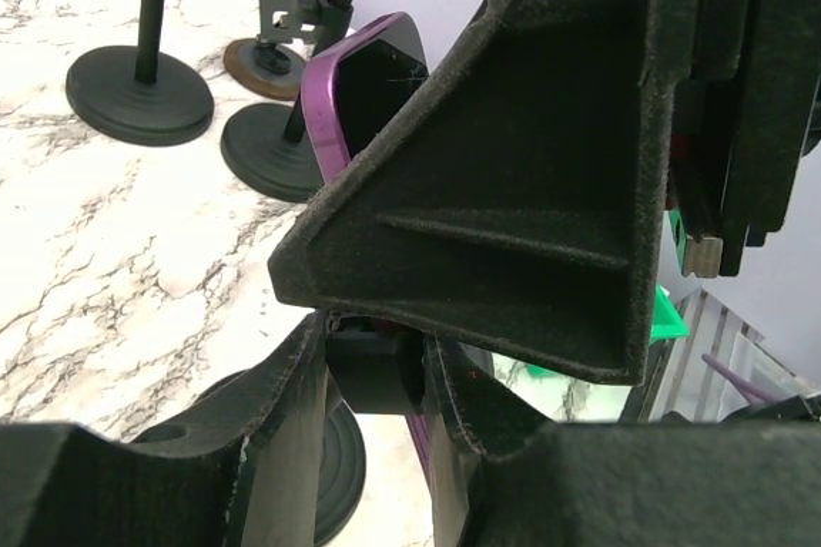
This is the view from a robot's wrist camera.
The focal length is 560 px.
> Hey, in this wrist-cam shot, is the phone at <358, 70> down or up from the stand at <367, 372>?
Options: up | down
up
> Moving 3 inches along the pointing direction, do the gripper's fingertips overshoot the phone at <358, 70>?
Options: No | Yes
Yes
